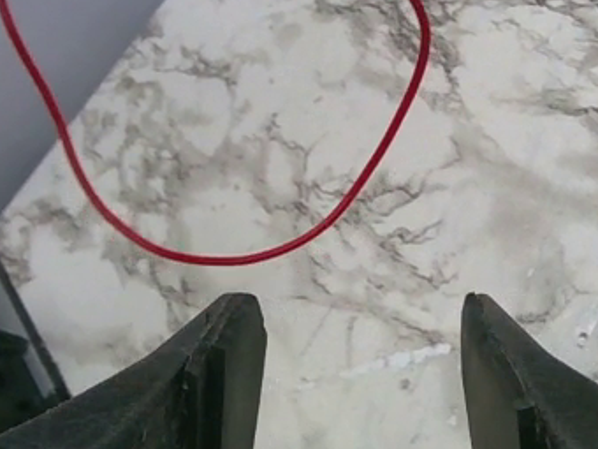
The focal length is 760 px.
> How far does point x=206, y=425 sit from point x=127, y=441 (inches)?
Around 1.0 in, point to point.
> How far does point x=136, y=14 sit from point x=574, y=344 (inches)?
Around 22.0 in, point to point.
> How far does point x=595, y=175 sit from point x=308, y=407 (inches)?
Around 6.8 in, point to point.
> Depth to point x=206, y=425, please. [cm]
10.6 cm, roughly.
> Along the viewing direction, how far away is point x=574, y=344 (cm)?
Depth: 29.5 cm.
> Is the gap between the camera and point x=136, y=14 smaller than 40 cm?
No
